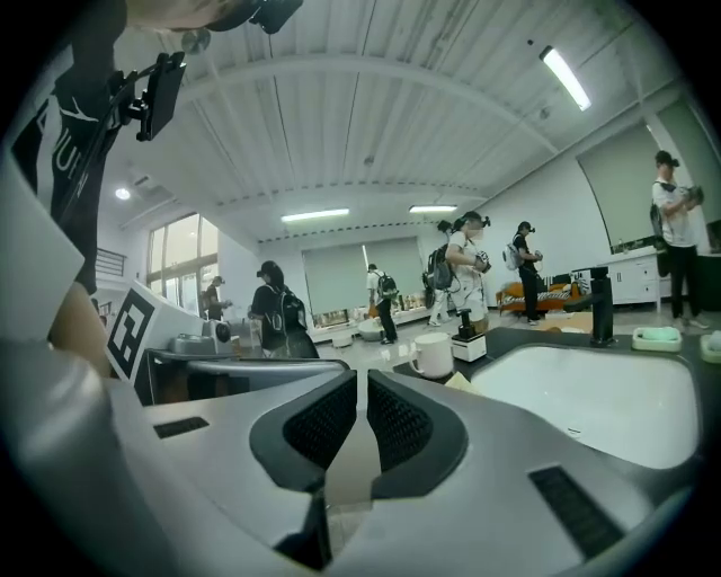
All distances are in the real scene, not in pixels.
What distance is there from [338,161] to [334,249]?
2568 millimetres

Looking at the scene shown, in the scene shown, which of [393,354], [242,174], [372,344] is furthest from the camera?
[372,344]

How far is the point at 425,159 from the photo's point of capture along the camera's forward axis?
7.137 ft

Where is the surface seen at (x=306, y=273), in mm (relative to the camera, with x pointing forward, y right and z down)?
(4313, -1421, -384)

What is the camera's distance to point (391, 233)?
470.7 cm

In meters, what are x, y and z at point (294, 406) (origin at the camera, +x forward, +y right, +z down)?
(0.060, -0.028, 0.050)

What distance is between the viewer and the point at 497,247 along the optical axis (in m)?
3.370

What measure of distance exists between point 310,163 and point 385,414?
267.4 cm

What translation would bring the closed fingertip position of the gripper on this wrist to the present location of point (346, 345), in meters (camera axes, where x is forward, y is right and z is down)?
(3.505, -0.322, 1.207)

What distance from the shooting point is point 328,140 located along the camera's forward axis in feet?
5.347

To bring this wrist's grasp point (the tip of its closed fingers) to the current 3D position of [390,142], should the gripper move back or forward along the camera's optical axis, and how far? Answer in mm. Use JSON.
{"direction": "forward", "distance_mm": 1696}

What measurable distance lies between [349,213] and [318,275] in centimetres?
177.2

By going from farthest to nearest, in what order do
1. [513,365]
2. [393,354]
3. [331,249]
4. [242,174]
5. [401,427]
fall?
[331,249] > [393,354] > [242,174] > [513,365] > [401,427]

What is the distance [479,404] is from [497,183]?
4.644 m

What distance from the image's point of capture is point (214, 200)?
79.81 inches

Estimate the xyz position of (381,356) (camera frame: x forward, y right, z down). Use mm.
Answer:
(2682, 328, 1133)

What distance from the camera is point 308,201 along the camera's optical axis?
2693 mm

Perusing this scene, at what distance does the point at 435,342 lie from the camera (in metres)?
0.355

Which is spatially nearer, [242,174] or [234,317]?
[242,174]

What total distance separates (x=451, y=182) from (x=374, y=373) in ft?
12.751

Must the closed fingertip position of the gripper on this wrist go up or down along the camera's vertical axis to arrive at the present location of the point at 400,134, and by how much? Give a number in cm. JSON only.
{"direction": "up", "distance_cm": 197.0}

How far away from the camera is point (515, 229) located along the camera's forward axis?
284.6 centimetres

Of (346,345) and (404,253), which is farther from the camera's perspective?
(404,253)

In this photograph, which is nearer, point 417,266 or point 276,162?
point 276,162

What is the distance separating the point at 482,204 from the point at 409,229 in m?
2.110

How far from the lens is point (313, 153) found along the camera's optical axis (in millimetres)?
1798

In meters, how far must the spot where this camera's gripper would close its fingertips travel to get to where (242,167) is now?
2.697
